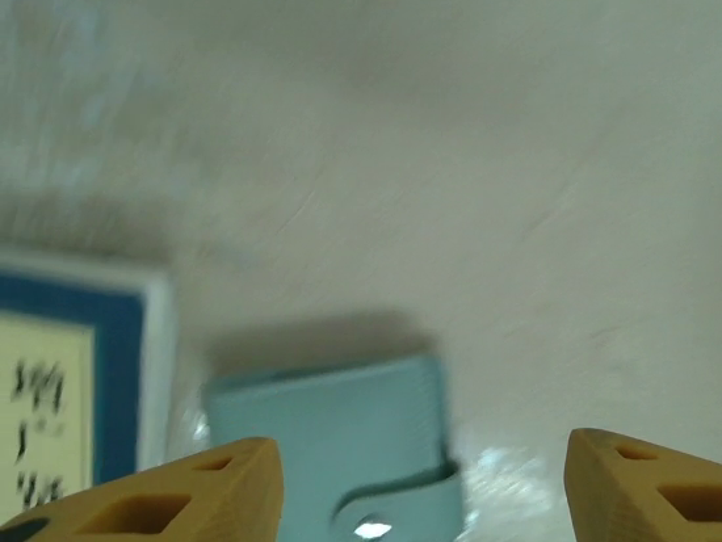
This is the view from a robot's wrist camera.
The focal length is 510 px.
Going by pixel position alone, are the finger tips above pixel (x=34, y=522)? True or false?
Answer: True.
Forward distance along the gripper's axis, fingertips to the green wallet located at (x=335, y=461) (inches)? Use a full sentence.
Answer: The approach depth from the fingertips to the green wallet located at (x=335, y=461) is about 1.9 inches.
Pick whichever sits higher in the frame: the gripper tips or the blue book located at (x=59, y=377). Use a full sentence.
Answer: In the frame, the blue book located at (x=59, y=377) appears higher than the gripper tips.
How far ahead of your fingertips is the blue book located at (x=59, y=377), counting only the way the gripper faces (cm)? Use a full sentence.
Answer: Along the tool axis, the blue book located at (x=59, y=377) sits beyond the tool tip by 4.2 centimetres.
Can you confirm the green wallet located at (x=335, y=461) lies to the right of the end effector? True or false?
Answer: false
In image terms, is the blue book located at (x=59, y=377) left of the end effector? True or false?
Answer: true
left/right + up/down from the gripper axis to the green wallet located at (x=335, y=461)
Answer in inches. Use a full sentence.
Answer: The alignment correction needed for the green wallet located at (x=335, y=461) in the gripper's own frame is 1.0 inches to the left and 2.1 inches down.
